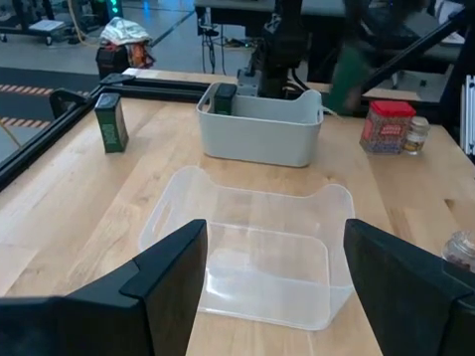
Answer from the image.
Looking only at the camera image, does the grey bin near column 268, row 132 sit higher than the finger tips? yes
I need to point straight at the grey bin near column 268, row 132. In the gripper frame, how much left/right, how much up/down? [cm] right: 2.5, down: 4.0
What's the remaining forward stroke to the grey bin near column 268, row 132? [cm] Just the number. 38.2
